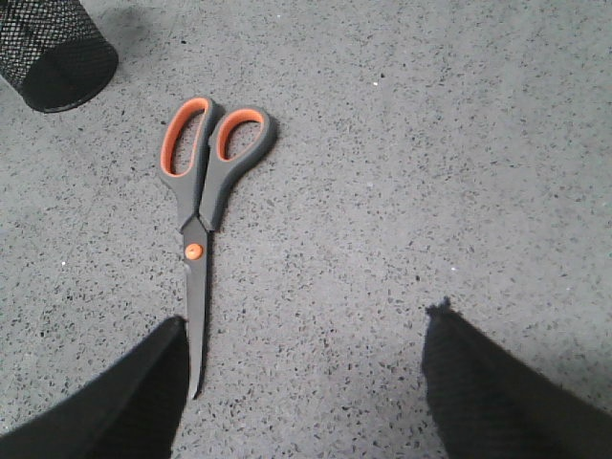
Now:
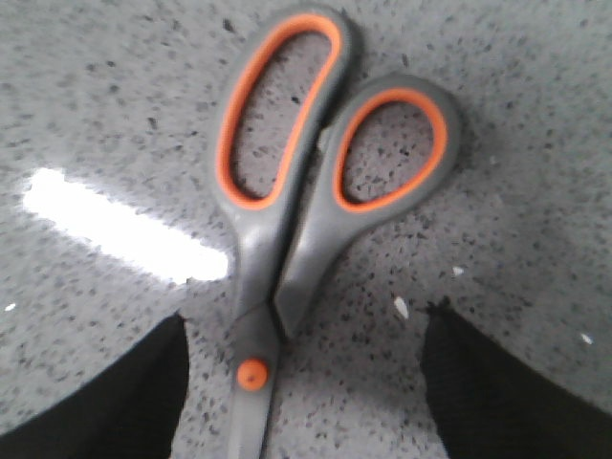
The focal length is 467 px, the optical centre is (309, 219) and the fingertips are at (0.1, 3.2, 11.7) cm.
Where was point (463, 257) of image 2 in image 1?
[295, 171]
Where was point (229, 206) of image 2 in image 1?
[169, 180]
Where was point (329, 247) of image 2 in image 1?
[221, 179]
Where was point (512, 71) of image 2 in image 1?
[293, 97]
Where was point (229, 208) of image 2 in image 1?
[170, 182]
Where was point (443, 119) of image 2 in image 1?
[264, 116]
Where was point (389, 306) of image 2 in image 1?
[264, 204]
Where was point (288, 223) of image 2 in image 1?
[199, 176]
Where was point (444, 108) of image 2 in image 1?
[263, 113]
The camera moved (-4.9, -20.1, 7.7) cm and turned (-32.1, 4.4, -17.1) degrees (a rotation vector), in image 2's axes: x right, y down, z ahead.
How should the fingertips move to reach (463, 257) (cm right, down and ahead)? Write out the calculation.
Match in image 1: (295, 171)
Lens distortion: small
Without the rotation = (295, 171) rotated by (32.1, -4.4, 17.1) degrees = (316, -151)
Disparity in y = -151 − 257 = -408 px
Pixels from centre = -151 − 219 = -370 px
Depth = (focal length × move down − pixels from centre × move ahead) / disparity = (467 × (-20.1) − (-370) × 7.7) / (-408) = (-9386.7 − (-2849)) / (-408) = -6537.7 / (-408) = 16.0 cm
Right of the camera = (x − centre x) × depth / focal length = (463 − 309) × 16.0 / 467 = 5.3 cm
Down from the camera = (y − centre y) × depth / focal length = (257 − 219) × 16.0 / 467 = 1.3 cm
From the fingertips = (right, down, depth) − fingertips = (5.3, 1.3, 16.0) − (0.1, 3.2, 11.7) = (5.2, -1.9, 4.3) cm
Between the fingers? no
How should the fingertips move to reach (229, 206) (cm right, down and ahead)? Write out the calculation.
Match in image 1: (169, 180)
Lens distortion: small
Without the rotation = (169, 180) rotated by (32.1, -4.4, 17.1) degrees = (154, -200)
Disparity in y = -200 − 206 = -406 px
Pixels from centre = -200 − 219 = -419 px
Depth = (focal length × move down − pixels from centre × move ahead) / disparity = (467 × (-20.1) − (-419) × 7.7) / (-406) = (-9386.7 − (-3226.3)) / (-406) = -6160.4 / (-406) = 15.2 cm
Right of the camera = (x − centre x) × depth / focal length = (229 − 309) × 15.2 / 467 = -2.6 cm
Down from the camera = (y − centre y) × depth / focal length = (206 − 219) × 15.2 / 467 = -0.4 cm
From the fingertips = (right, down, depth) − fingertips = (-2.6, -0.4, 15.2) − (0.1, 3.2, 11.7) = (-2.7, -3.6, 3.5) cm
Between the fingers? no
